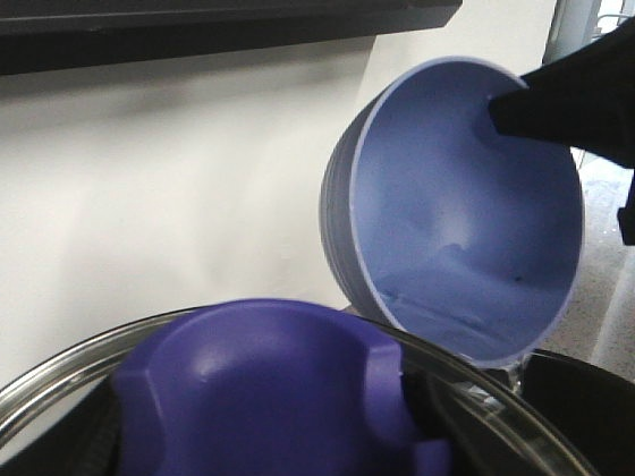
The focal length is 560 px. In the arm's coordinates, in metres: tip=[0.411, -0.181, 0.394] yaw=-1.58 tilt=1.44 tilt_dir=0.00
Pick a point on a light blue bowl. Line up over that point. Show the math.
Light blue bowl: at (451, 218)
Where the gripper would land: (271, 407)
Offset right in the image ~ 0.109 m
Offset up in the image ~ 0.217 m
Image right, in the arm's axes = (cos(yaw), sin(yaw)) = (cos(-1.58), sin(-1.58)) = (-0.009, -1.000)
Image up, in the arm's axes = (-sin(yaw), cos(yaw)) = (1.000, -0.009)
Move = offset right * image right + offset up * image up = 0.109 * (-0.009, -1.000) + 0.217 * (1.000, -0.009) = (0.216, -0.111) m
New position = tip + move = (0.411, -0.181) + (0.216, -0.111) = (0.627, -0.292) m
Length of the move = sqrt(0.216**2 + (-0.111)**2) = 0.243 m
Already lined up (within 0.02 m)? 0.243 >= 0.02, so no
